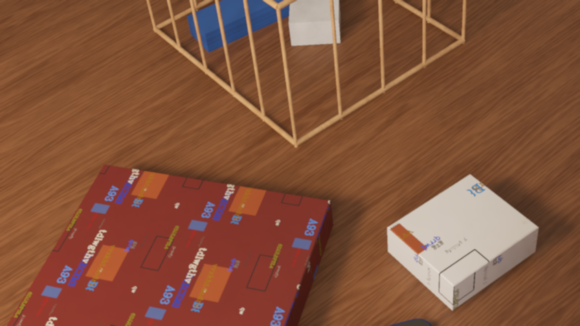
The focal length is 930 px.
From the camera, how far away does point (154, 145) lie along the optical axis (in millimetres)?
815

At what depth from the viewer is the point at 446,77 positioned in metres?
0.841

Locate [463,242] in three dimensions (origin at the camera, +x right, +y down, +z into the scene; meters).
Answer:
(0.125, 0.058, 0.667)

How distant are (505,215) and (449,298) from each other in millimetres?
77

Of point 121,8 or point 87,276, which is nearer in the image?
point 87,276

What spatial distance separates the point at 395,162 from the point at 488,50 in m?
0.168

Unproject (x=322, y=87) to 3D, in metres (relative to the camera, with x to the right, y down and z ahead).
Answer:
(0.029, -0.069, 0.848)

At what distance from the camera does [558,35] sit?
866mm

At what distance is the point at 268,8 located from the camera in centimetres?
91.0

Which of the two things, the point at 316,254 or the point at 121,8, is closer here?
the point at 316,254

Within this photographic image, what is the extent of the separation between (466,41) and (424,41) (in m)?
0.063

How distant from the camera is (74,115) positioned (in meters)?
0.854

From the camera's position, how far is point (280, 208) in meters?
0.707

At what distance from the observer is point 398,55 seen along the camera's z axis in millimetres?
869

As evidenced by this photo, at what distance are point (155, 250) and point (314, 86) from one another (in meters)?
0.242

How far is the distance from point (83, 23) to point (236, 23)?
0.171 metres

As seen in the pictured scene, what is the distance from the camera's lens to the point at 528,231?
2.193 ft

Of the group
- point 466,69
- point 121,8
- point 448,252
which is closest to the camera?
point 448,252

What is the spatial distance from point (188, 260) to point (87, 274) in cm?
7.5

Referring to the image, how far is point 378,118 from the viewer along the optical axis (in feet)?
2.661

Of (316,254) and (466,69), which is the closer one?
(316,254)

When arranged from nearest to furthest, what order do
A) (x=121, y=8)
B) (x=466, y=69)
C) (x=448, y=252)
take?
(x=448, y=252) < (x=466, y=69) < (x=121, y=8)

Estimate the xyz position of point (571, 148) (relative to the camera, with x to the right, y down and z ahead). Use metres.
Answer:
(0.232, -0.012, 0.763)
